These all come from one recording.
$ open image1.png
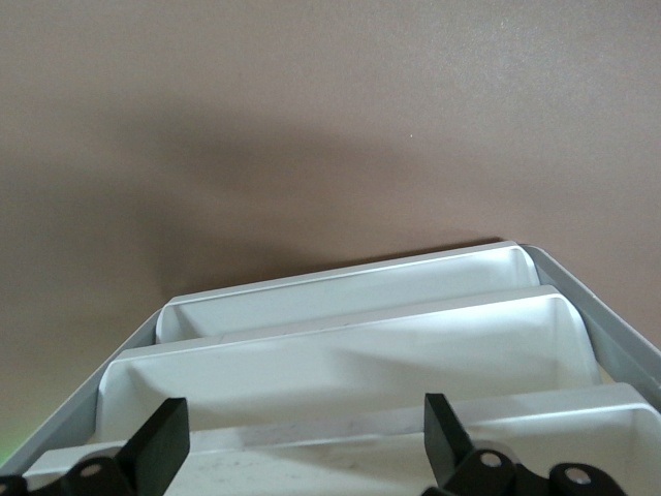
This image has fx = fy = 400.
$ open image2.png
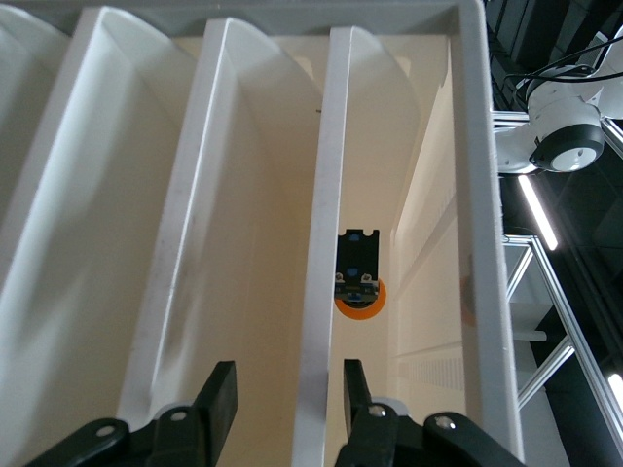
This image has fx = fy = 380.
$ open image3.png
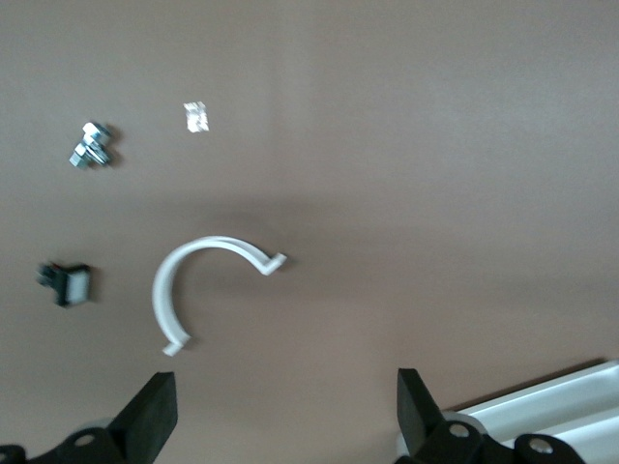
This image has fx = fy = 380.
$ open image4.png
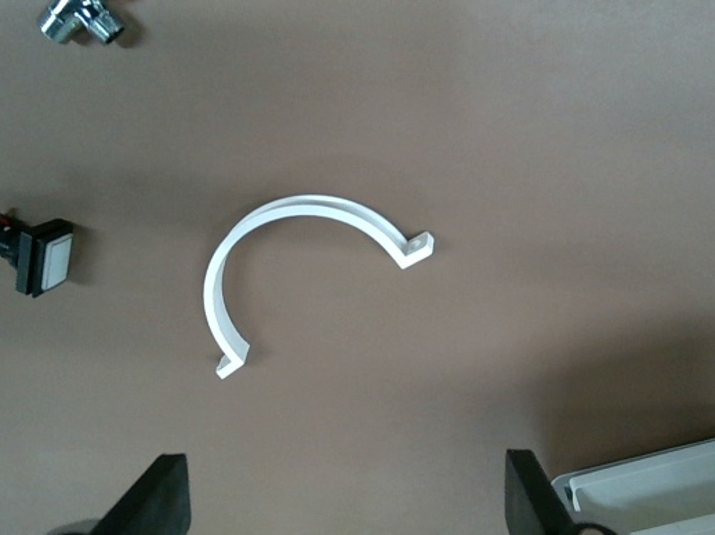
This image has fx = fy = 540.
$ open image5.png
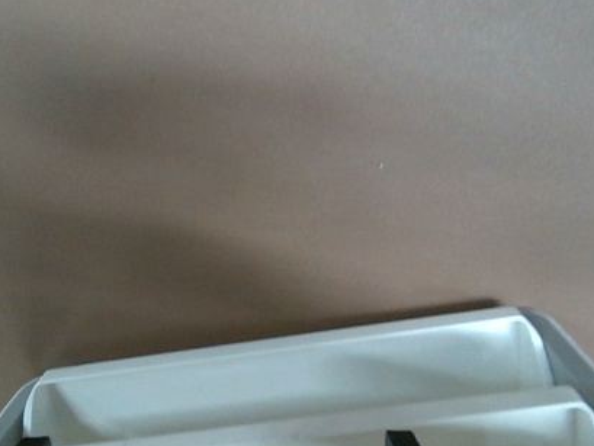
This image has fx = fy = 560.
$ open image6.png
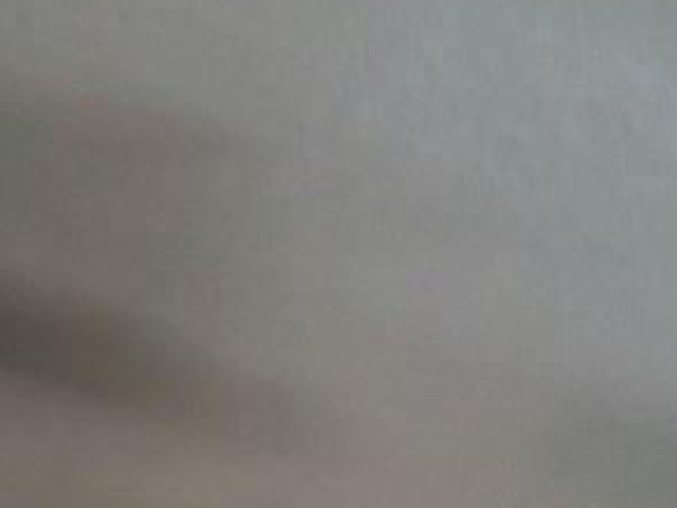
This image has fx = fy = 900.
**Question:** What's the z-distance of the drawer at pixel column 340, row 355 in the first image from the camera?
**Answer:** The drawer at pixel column 340, row 355 in the first image sits 21.7 centimeters from the camera.

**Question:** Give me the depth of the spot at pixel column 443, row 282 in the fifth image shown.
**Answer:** The range from the camera to the spot at pixel column 443, row 282 in the fifth image shown is 28.9 centimeters.

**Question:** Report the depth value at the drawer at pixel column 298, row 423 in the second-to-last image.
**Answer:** The distance between the lens and the drawer at pixel column 298, row 423 in the second-to-last image is 22.6 centimeters.

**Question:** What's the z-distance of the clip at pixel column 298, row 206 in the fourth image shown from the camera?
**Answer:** The distance from the camera to the clip at pixel column 298, row 206 in the fourth image shown is 36.7 centimeters.

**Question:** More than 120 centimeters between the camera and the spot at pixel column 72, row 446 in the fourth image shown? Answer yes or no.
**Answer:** No

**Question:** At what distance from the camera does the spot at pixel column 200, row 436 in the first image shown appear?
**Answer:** By my estimate, the spot at pixel column 200, row 436 in the first image shown is 16.3 centimeters from the camera.

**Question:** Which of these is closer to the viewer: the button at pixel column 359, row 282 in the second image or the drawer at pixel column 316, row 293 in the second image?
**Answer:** Weighing the button at pixel column 359, row 282 in the second image against the drawer at pixel column 316, row 293 in the second image for camera distance, the nearer is the drawer.

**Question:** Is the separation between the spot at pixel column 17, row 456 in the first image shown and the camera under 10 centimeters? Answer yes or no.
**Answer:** No

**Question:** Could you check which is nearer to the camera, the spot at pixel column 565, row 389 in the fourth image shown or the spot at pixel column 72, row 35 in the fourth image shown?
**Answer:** In the depth comparison of the spot at pixel column 565, row 389 in the fourth image shown and the spot at pixel column 72, row 35 in the fourth image shown, the closer one is the spot at pixel column 72, row 35 in the fourth image shown.

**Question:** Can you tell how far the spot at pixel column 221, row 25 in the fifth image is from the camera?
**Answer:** From where the picture was taken, the spot at pixel column 221, row 25 in the fifth image is about 24.6 centimeters away.

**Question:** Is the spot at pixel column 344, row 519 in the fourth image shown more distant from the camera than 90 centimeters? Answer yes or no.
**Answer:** No

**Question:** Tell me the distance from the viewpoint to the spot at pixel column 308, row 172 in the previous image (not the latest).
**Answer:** Looking through the camera, the spot at pixel column 308, row 172 in the previous image (not the latest) is about 26.9 centimeters away.

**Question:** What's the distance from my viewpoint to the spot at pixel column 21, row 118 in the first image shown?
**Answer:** Along the camera's viewing axis, the spot at pixel column 21, row 118 in the first image shown is 26.6 centimeters out.

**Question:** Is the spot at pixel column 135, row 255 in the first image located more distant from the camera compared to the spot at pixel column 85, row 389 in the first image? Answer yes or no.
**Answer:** Yes

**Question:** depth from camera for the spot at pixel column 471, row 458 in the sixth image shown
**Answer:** The range from the camera to the spot at pixel column 471, row 458 in the sixth image shown is 32.5 centimeters.

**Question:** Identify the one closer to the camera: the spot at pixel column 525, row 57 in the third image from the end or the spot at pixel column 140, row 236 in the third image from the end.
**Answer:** Checking the spot at pixel column 525, row 57 in the third image from the end against the spot at pixel column 140, row 236 in the third image from the end, the one with less depth is the spot at pixel column 525, row 57 in the third image from the end.

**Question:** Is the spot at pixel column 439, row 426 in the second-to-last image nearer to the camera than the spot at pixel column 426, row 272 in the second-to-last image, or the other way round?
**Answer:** Comparing the spot at pixel column 426, row 272 in the second-to-last image and the spot at pixel column 439, row 426 in the second-to-last image, the smaller distance from the camera belongs to the spot at pixel column 439, row 426 in the second-to-last image.

